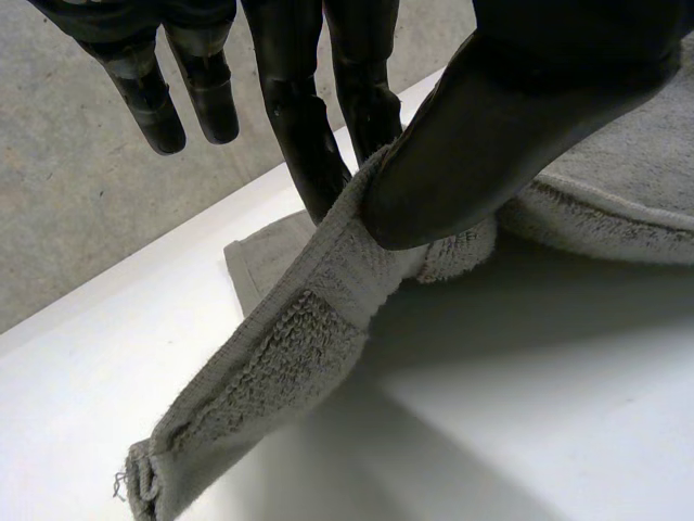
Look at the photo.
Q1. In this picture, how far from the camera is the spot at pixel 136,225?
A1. 66.4 cm.

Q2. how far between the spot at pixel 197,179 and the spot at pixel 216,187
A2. 3.2 cm.

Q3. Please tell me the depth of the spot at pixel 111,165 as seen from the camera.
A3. 62.9 cm.

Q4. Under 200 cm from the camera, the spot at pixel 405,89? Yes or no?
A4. Yes.

